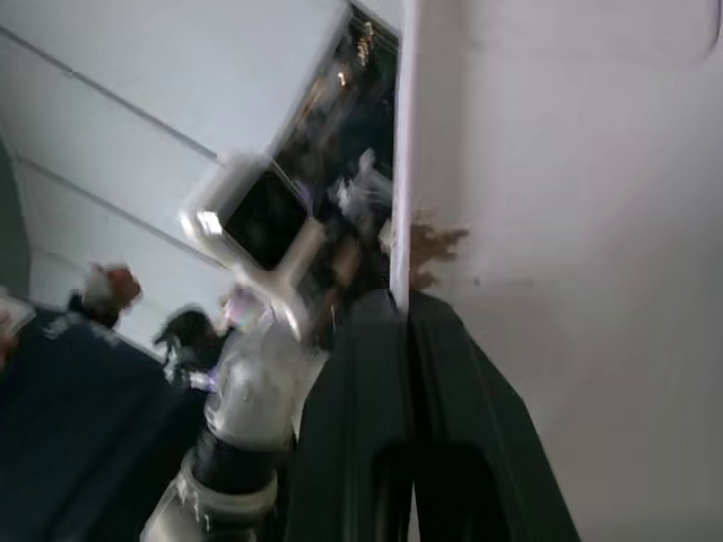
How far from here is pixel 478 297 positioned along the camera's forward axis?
10.6cm

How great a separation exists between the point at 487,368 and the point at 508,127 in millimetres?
66

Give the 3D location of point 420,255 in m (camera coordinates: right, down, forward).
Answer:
(0.015, -0.003, 0.103)

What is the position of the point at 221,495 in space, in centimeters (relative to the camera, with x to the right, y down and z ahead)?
(-8.6, 14.5, 28.6)

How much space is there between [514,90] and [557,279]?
0.157 ft

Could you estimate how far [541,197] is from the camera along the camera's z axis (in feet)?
0.355

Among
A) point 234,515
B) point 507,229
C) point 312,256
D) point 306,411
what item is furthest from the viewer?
point 234,515

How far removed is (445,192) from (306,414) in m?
0.063

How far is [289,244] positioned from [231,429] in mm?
145

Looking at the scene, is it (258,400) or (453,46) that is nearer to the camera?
(453,46)

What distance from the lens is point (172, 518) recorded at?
11.61 inches

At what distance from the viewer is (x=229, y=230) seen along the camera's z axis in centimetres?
17.8

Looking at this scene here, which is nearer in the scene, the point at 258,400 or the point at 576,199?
the point at 576,199

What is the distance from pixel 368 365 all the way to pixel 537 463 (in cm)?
2.7

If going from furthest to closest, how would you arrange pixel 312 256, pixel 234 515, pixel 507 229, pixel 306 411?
pixel 234 515 → pixel 312 256 → pixel 507 229 → pixel 306 411

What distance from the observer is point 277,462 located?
0.293 m

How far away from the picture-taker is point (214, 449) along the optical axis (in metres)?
0.287

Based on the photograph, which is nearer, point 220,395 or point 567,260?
point 567,260

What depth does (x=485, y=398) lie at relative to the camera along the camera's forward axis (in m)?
0.064

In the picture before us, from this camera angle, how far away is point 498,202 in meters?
0.106

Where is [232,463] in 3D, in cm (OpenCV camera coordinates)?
(-7.8, 12.3, 28.2)

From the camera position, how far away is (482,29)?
110 mm
